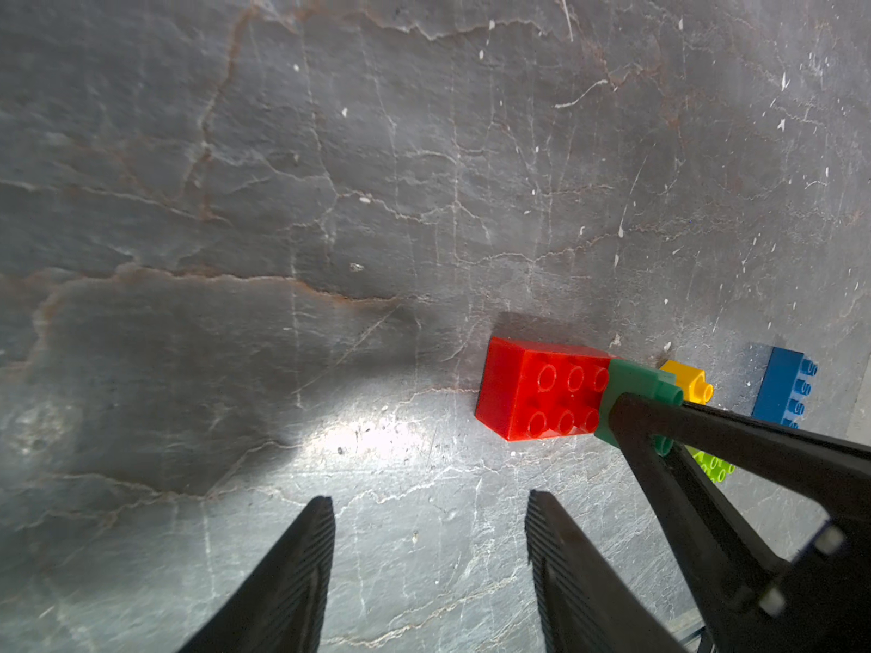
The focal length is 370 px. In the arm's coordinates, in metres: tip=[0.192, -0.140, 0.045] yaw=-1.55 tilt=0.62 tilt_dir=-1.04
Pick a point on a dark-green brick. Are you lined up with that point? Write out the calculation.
Dark-green brick: at (637, 382)
Where the gripper would land if lowered straight down: (375, 455)
Gap right in the image ≈ 0.095 m
Gap up in the image ≈ 0.016 m
Image right, in the arm's axes = (cos(yaw), sin(yaw)) = (cos(-1.55), sin(-1.55)) = (0.021, -1.000)
Image up, in the arm's axes = (-sin(yaw), cos(yaw)) = (1.000, 0.021)
Move = gap right × image right + gap up × image up = 0.095 × (0.021, -1.000) + 0.016 × (1.000, 0.021) = (0.018, -0.095) m
Target = tip + move = (0.192, -0.140) + (0.018, -0.095) = (0.210, -0.235) m
Length of the move = √(0.018² + (-0.095)²) = 0.097 m
Lined up (within 0.02 m)? 0.097 ≥ 0.02, so no
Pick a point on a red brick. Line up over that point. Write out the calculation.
Red brick: at (539, 390)
Where the gripper would land if lowered straight down: (375, 455)
Gap right in the image ≈ 0.056 m
Gap up in the image ≈ 0.017 m
Image right, in the arm's axes = (cos(yaw), sin(yaw)) = (cos(-1.55), sin(-1.55)) = (0.021, -1.000)
Image up, in the arm's axes = (-sin(yaw), cos(yaw)) = (1.000, 0.021)
Move = gap right × image right + gap up × image up = 0.056 × (0.021, -1.000) + 0.017 × (1.000, 0.021) = (0.018, -0.056) m
Target = tip + move = (0.192, -0.140) + (0.018, -0.056) = (0.210, -0.196) m
Length of the move = √(0.018² + (-0.056)²) = 0.059 m
Lined up before the move (within 0.02 m)? 0.059 ≥ 0.02, so no
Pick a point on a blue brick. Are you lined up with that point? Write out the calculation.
Blue brick: at (780, 390)
Where the gripper would land if lowered straight down: (375, 455)
Gap right in the image ≈ 0.346 m
Gap up in the image ≈ -0.045 m (measured in the arm's xy plane; from this camera angle, the point appears above the landing spot)
Image right, in the arm's axes = (cos(yaw), sin(yaw)) = (cos(-1.55), sin(-1.55)) = (0.021, -1.000)
Image up, in the arm's axes = (-sin(yaw), cos(yaw)) = (1.000, 0.021)
Move = gap right × image right + gap up × image up = 0.346 × (0.021, -1.000) + (-0.045) × (1.000, 0.021) = (-0.038, -0.347) m
Target = tip + move = (0.192, -0.140) + (-0.038, -0.347) = (0.154, -0.487) m
Length of the move = √((-0.038)² + (-0.347)²) = 0.349 m
Lined up (within 0.02 m)? 0.349 ≥ 0.02, so no
